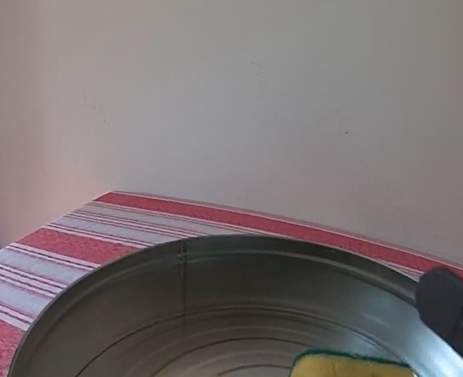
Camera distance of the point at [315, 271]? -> 261 mm
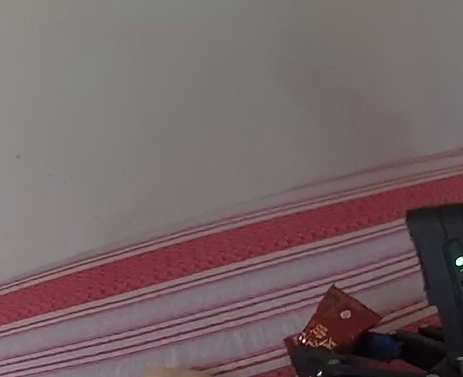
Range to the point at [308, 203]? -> 396 mm
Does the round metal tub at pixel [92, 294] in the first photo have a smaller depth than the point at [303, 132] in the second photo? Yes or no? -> yes
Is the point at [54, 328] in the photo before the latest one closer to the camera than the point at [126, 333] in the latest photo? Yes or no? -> yes
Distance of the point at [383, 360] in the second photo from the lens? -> 201 mm
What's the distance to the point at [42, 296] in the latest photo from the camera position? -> 322 mm
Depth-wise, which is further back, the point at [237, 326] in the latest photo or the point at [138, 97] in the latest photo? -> the point at [138, 97] in the latest photo
